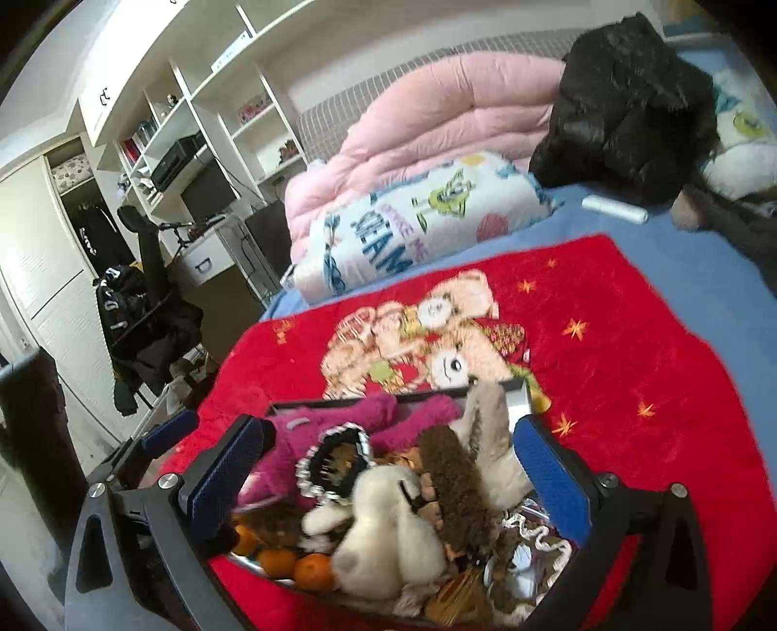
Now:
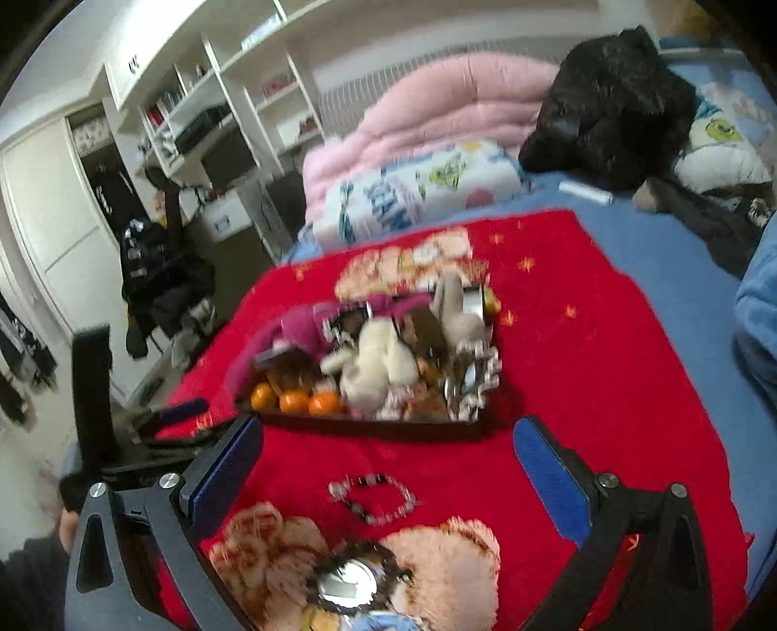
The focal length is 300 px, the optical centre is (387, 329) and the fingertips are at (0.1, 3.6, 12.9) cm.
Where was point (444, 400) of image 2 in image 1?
[482, 588]
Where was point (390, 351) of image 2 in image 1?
[401, 530]
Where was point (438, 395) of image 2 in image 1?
[475, 580]
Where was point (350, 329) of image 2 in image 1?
[341, 469]
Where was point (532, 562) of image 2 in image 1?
out of view
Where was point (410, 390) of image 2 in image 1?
[433, 586]
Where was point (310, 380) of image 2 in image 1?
[293, 534]
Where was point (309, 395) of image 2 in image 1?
[294, 555]
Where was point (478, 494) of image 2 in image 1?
out of view
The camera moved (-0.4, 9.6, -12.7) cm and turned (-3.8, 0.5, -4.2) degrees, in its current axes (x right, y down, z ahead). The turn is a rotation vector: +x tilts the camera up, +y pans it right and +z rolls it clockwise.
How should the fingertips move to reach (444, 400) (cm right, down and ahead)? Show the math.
Same point in image 1: (482, 588)
Lens distortion: too large to triangulate
Depth by eye: about 27.0 cm
Right of the camera: about 5.3 cm
Down from the camera: about 6.6 cm
Offset = (right, down, depth) - fingertips = (5.3, 6.6, 27.0) - (0.1, 3.6, 12.9) = (5.2, 3.0, 14.1) cm
Between the fingers? no
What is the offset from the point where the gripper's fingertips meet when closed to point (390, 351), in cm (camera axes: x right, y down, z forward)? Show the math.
Same point in image 1: (401, 530)
Lens distortion: too large to triangulate
Depth by eye: about 29.6 cm
Right of the camera = (x - centre x) * depth / focal length = (390 - 387) * 29.6 / 300 = 0.3 cm
Down from the camera = (y - centre y) * depth / focal length = (351 - 329) * 29.6 / 300 = 2.2 cm
Offset = (right, down, depth) - fingertips = (0.3, 2.2, 29.6) - (0.1, 3.6, 12.9) = (0.2, -1.4, 16.7) cm
Between the fingers? no
